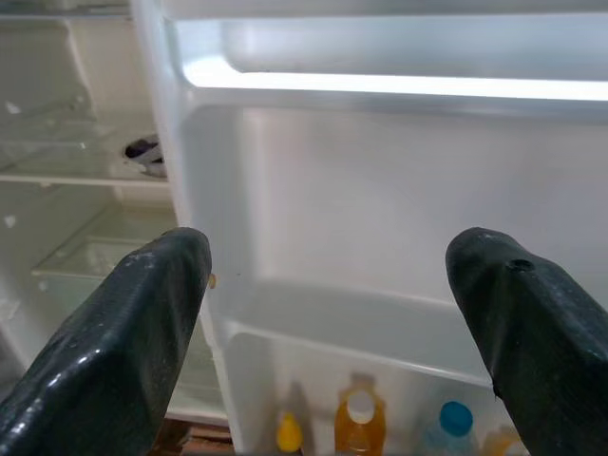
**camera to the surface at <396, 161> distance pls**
The camera is 29.0 cm from the surface at <396, 161>.

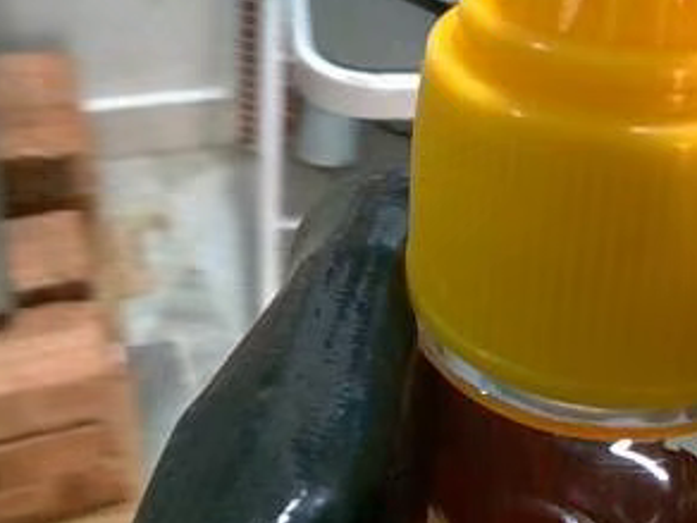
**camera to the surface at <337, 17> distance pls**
The camera is 85.5 cm from the surface at <337, 17>.

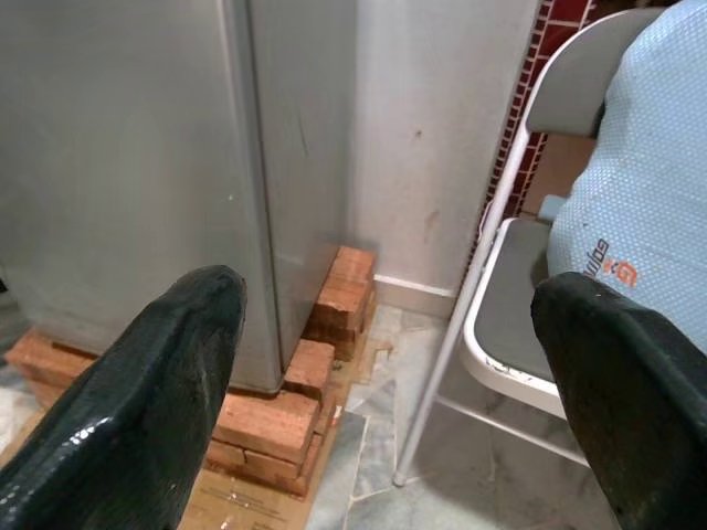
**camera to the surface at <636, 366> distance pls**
The camera is 6.7 cm from the surface at <636, 366>.

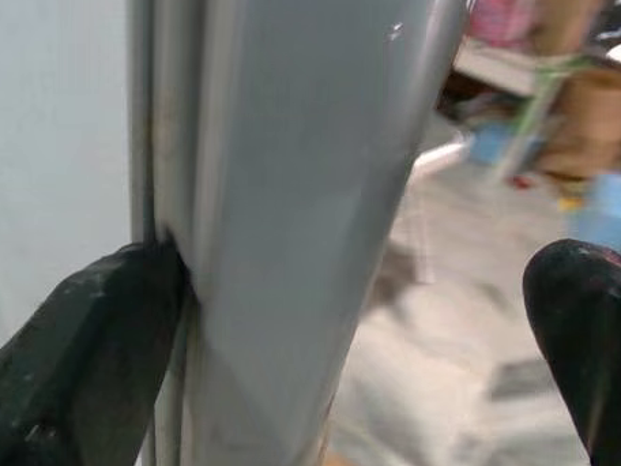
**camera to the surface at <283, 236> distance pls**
The camera is 8.3 cm from the surface at <283, 236>.

